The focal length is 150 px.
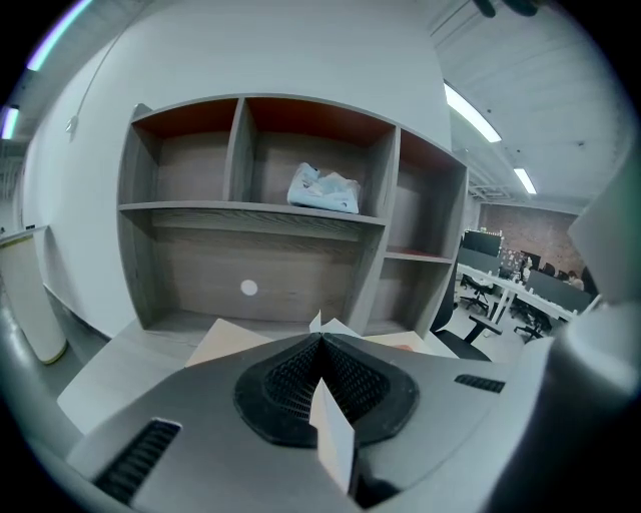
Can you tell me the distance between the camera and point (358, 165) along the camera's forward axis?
37.0 cm

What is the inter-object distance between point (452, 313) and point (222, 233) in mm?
1324

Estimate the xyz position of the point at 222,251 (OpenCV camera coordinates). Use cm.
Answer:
(-26.4, -1.9, 37.3)

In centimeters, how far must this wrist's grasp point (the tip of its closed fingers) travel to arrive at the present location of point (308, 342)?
2.1

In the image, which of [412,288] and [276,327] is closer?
[276,327]

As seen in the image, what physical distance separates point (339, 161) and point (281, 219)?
0.711ft

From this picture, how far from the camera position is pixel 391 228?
1.415 feet

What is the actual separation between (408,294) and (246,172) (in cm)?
62.4

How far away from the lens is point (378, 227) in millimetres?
315

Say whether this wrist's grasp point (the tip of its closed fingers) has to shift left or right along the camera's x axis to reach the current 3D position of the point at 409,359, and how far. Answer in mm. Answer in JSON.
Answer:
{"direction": "right", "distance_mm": 36}

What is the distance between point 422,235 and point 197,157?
2.337 ft

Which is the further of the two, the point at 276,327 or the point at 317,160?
the point at 276,327

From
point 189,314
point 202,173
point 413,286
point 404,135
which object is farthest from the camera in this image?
point 413,286

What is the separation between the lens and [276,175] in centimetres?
34.7

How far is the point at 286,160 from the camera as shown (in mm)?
340

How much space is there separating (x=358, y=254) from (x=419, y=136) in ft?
1.079

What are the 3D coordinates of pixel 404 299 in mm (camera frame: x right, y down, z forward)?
(316, 151, 515)

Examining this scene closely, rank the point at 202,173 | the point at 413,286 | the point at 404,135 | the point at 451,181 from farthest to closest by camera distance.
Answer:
1. the point at 413,286
2. the point at 451,181
3. the point at 202,173
4. the point at 404,135

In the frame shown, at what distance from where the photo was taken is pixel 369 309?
33.7 centimetres

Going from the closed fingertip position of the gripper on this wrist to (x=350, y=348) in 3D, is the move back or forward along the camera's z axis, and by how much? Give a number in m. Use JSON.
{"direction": "back", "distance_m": 0.027}

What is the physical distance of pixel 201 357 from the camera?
0.186 meters

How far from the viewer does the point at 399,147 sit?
0.246 meters

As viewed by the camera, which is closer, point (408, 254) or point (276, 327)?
point (408, 254)

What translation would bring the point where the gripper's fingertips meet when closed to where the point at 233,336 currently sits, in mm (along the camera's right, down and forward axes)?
(-185, 106, 159)

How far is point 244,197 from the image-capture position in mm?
305

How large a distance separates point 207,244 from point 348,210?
0.372 m

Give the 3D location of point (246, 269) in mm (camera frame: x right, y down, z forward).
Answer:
(-203, 28, 399)
